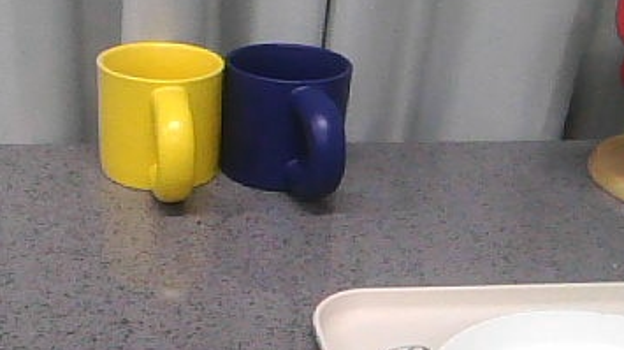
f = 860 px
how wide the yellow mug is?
8.4 cm.
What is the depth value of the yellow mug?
55.7 cm.
